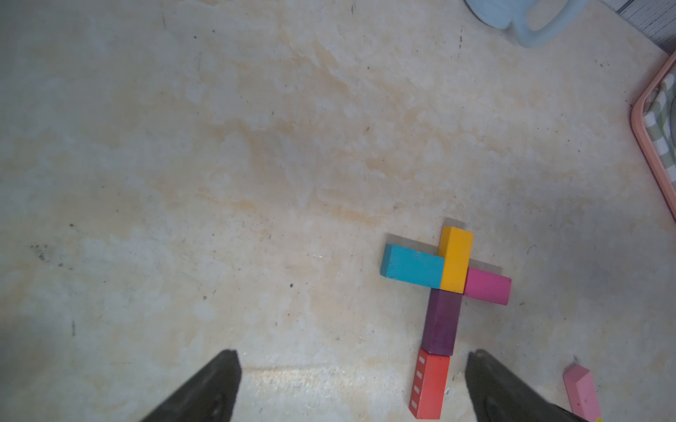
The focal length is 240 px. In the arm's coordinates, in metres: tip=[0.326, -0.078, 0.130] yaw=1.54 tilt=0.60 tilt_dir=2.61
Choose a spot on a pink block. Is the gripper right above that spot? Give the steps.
Pink block: at (487, 286)
Going straight down, the gripper lands at: (302, 288)
Error right in the picture ≈ 0.188 m
Error up in the picture ≈ -0.007 m
Picture right, in the arm's axes = (cos(yaw), sin(yaw)) = (cos(1.54), sin(1.54)) = (0.031, 1.000)
Picture up, in the arm's axes = (-sin(yaw), cos(yaw)) = (-1.000, 0.031)
Move = error right * picture right + error up * picture up = 0.188 * (0.031, 1.000) + (-0.007) * (-1.000, 0.031) = (0.013, 0.188) m
New position = tip + move = (0.326, -0.078) + (0.013, 0.188) = (0.339, 0.110) m
Length of the move = sqrt(0.013^2 + 0.188^2) = 0.188 m
Lined up (within 0.02 m)? 0.188 >= 0.02, so no
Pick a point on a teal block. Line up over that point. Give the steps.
Teal block: at (409, 266)
Going straight down, the gripper lands at: (302, 288)
Error right in the picture ≈ 0.097 m
Error up in the picture ≈ 0.016 m
Picture right, in the arm's axes = (cos(yaw), sin(yaw)) = (cos(1.54), sin(1.54)) = (0.031, 1.000)
Picture up, in the arm's axes = (-sin(yaw), cos(yaw)) = (-1.000, 0.031)
Move = error right * picture right + error up * picture up = 0.097 * (0.031, 1.000) + 0.016 * (-1.000, 0.031) = (-0.013, 0.097) m
New position = tip + move = (0.326, -0.078) + (-0.013, 0.097) = (0.313, 0.019) m
Length of the move = sqrt((-0.013)^2 + 0.097^2) = 0.098 m
Already lined up (within 0.02 m)? 0.098 >= 0.02, so no
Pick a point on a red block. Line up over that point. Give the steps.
Red block: at (430, 375)
Going straight down, the gripper lands at: (302, 288)
Error right in the picture ≈ 0.120 m
Error up in the picture ≈ -0.082 m
Picture right, in the arm's axes = (cos(yaw), sin(yaw)) = (cos(1.54), sin(1.54)) = (0.031, 1.000)
Picture up, in the arm's axes = (-sin(yaw), cos(yaw)) = (-1.000, 0.031)
Move = error right * picture right + error up * picture up = 0.120 * (0.031, 1.000) + (-0.082) * (-1.000, 0.031) = (0.086, 0.117) m
New position = tip + move = (0.326, -0.078) + (0.086, 0.117) = (0.412, 0.039) m
Length of the move = sqrt(0.086^2 + 0.117^2) = 0.145 m
Already lined up (within 0.02 m)? 0.145 >= 0.02, so no
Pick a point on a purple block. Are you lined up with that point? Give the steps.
Purple block: at (444, 304)
Going straight down, the gripper lands at: (302, 288)
Error right in the picture ≈ 0.137 m
Error up in the picture ≈ -0.020 m
Picture right, in the arm's axes = (cos(yaw), sin(yaw)) = (cos(1.54), sin(1.54)) = (0.031, 1.000)
Picture up, in the arm's axes = (-sin(yaw), cos(yaw)) = (-1.000, 0.031)
Move = error right * picture right + error up * picture up = 0.137 * (0.031, 1.000) + (-0.020) * (-1.000, 0.031) = (0.024, 0.136) m
New position = tip + move = (0.326, -0.078) + (0.024, 0.136) = (0.350, 0.058) m
Length of the move = sqrt(0.024^2 + 0.136^2) = 0.138 m
Lined up (within 0.02 m)? 0.138 >= 0.02, so no
